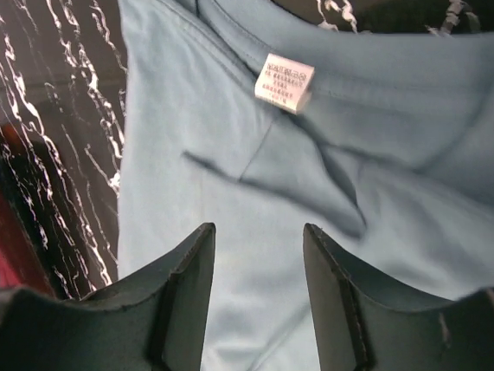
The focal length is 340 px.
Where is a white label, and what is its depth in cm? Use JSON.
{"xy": [285, 78], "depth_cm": 15.4}
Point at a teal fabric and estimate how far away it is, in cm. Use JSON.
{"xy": [407, 152], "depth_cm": 14.5}
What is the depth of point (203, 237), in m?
0.124
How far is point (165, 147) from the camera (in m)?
0.239
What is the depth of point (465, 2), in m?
0.117
